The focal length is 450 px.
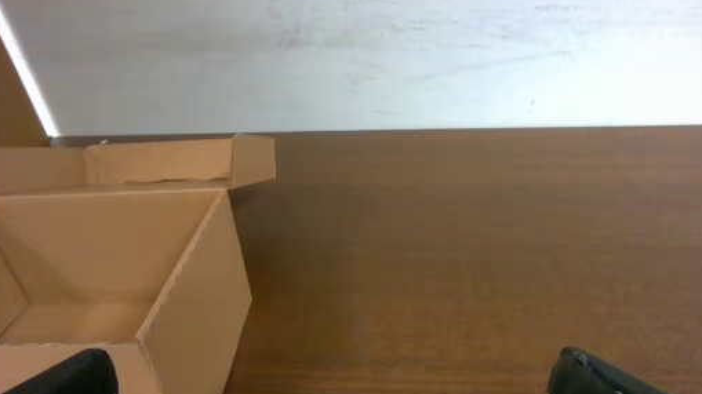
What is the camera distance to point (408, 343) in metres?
0.30

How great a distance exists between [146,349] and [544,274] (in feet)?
0.96

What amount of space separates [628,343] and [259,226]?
0.32 m

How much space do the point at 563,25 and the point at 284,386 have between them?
1.636ft

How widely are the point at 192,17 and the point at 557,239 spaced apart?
50.7cm

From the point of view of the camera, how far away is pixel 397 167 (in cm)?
52.8

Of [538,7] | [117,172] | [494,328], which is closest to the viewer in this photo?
[494,328]

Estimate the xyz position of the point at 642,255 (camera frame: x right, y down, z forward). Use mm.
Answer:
(235, 48, 364)

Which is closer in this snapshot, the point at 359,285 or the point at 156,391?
the point at 156,391

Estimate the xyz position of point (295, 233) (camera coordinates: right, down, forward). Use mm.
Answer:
(-53, 35, 424)

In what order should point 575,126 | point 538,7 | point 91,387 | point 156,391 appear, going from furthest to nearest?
point 575,126
point 538,7
point 156,391
point 91,387

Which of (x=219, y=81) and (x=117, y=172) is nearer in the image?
(x=117, y=172)

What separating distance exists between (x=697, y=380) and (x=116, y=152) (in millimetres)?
504

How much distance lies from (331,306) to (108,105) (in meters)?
0.53

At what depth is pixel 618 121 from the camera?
1.898 feet

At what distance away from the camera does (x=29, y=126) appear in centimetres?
65.8

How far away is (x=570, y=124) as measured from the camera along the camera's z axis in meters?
0.59

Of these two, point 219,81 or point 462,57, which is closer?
point 462,57

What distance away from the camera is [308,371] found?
0.29 metres

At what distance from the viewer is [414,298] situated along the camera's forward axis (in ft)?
1.12

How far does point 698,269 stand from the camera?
0.35 metres

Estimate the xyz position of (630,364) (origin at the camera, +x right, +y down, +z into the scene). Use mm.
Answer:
(174, 104, 277)

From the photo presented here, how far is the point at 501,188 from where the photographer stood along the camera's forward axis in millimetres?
471
